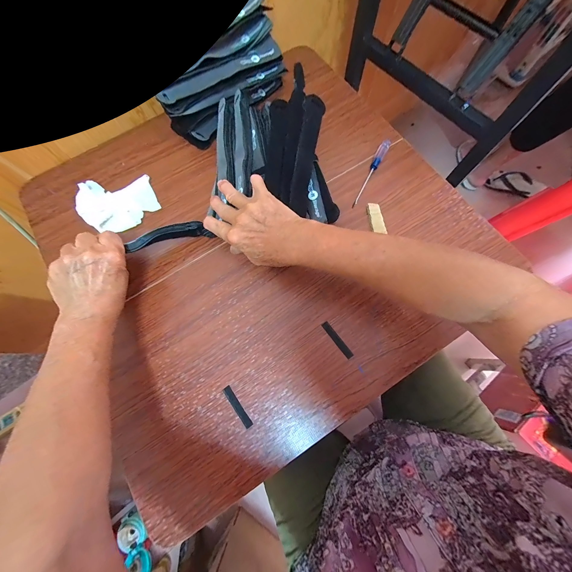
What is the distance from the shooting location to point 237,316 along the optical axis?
33.8 centimetres

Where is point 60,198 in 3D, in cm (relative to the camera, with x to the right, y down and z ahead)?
(-37.9, -14.7, 40.6)

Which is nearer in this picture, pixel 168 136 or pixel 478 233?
pixel 478 233

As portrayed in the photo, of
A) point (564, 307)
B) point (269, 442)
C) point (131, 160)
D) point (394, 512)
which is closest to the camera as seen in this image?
point (564, 307)

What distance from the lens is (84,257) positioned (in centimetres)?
26.9

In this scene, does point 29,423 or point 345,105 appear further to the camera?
point 345,105

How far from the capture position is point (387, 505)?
0.754 ft

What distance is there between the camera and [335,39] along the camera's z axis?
0.583 m

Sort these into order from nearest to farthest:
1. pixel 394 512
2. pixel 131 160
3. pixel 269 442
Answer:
pixel 394 512
pixel 269 442
pixel 131 160

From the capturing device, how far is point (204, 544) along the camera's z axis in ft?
2.089

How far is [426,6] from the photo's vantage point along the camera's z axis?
0.434 metres

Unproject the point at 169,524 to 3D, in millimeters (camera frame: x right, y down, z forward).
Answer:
(-129, 262, 266)

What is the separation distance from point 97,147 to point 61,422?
0.457 m

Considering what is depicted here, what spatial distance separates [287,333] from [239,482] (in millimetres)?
176

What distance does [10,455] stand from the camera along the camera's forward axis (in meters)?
0.179

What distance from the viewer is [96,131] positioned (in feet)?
1.390

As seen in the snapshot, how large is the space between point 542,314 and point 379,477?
231mm

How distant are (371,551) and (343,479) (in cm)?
14.2

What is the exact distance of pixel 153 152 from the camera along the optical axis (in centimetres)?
41.2

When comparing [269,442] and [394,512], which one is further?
[269,442]

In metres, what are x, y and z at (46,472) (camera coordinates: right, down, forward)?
(-0.180, 0.140, 0.181)

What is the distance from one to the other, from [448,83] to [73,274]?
147.8cm

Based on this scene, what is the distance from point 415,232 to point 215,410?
1.219 feet
